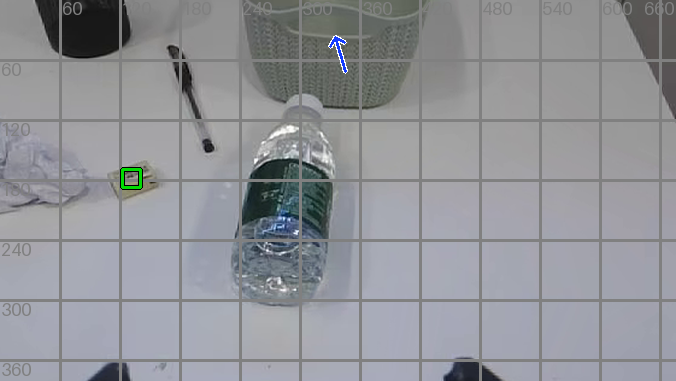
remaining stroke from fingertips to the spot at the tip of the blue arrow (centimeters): 38.0
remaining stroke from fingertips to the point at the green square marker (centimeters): 33.8
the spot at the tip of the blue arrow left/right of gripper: right
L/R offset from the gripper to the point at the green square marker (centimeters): left by 11.2
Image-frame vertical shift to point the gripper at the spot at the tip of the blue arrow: up
